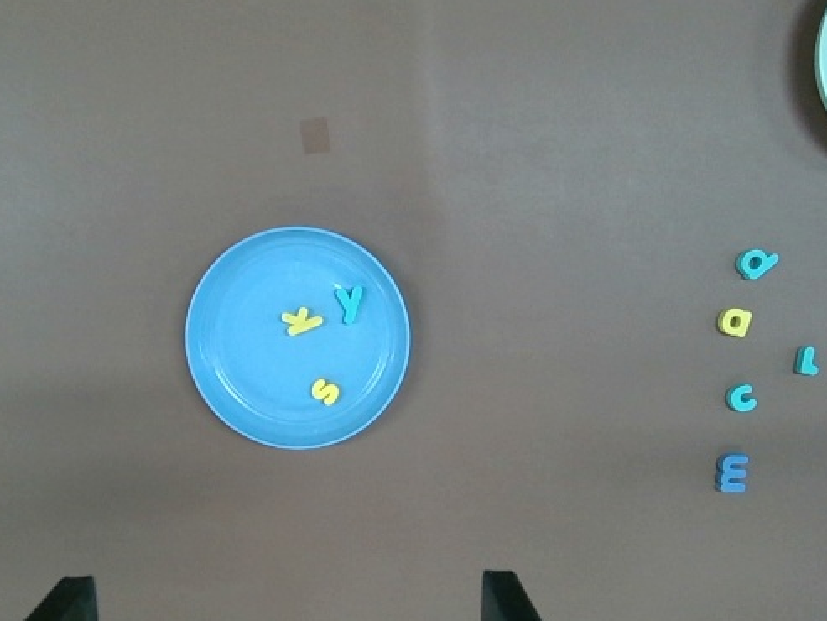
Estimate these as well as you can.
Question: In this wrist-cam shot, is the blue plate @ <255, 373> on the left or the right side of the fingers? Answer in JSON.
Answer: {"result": "left"}

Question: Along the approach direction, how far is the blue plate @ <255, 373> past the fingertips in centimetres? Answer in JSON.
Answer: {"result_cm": 43}

